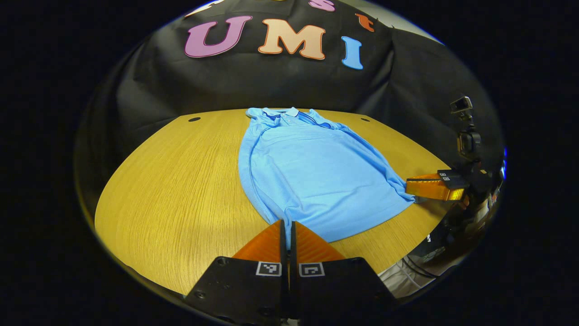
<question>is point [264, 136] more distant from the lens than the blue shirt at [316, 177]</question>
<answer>yes</answer>
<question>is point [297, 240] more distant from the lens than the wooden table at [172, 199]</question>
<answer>no</answer>
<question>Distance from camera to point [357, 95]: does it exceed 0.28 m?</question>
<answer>yes</answer>
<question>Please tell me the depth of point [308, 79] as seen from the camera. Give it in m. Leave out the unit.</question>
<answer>0.58</answer>
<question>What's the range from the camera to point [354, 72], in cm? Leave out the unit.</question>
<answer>58</answer>
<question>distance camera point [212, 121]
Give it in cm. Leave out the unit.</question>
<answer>43</answer>
